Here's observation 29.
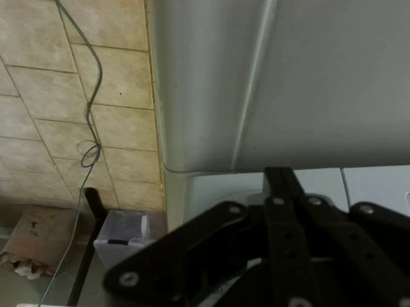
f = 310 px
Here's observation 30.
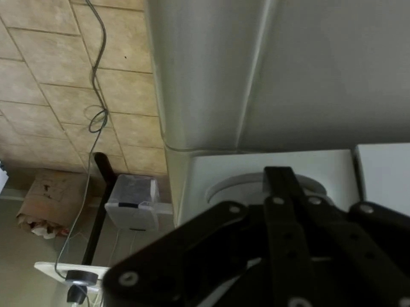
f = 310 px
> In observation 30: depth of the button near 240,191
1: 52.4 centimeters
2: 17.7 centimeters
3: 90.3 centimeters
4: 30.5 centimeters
2: 17.7 centimeters
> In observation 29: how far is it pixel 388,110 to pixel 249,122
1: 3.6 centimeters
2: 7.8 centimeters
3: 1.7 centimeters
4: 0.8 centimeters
2: 7.8 centimeters
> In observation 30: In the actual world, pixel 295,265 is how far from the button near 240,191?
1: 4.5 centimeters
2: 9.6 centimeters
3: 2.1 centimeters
2: 9.6 centimeters
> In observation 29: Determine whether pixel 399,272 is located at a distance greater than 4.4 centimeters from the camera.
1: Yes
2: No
1: Yes
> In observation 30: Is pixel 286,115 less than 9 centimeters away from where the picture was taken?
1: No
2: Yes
1: No
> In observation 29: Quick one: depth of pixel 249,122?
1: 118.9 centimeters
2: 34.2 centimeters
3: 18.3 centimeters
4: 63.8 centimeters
3: 18.3 centimeters
